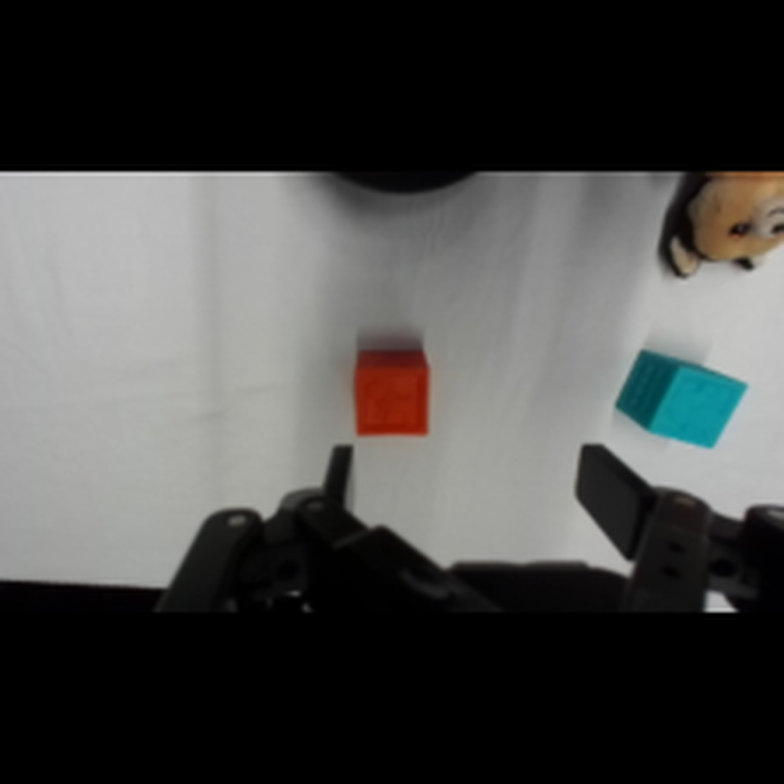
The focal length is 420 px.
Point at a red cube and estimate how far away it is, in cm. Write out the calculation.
Pixel: (393, 386)
Opposite edges: (358, 393), (428, 393)
Span in the image = 428 - 358 = 70 px
Real span ≈ 5.2 cm
Depth = focal length × real span / span in the image = 420 × 5.2 / 70 = 31.2 cm
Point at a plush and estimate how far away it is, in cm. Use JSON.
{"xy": [736, 215], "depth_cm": 27.5}
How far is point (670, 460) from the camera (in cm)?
39.4
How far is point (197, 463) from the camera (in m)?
0.397
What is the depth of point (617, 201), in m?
0.319
